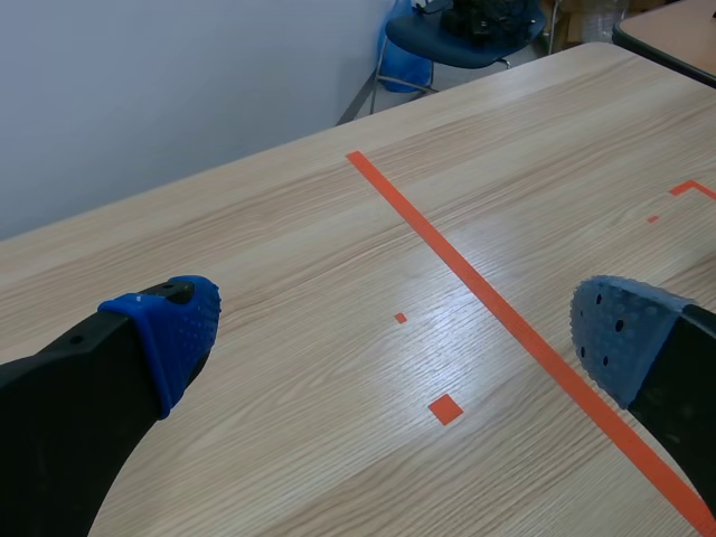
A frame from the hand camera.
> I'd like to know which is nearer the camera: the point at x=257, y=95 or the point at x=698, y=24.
point at x=698, y=24
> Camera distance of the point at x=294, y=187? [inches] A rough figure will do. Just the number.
20
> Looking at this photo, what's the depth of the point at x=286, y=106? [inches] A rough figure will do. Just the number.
52
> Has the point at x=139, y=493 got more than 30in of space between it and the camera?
no
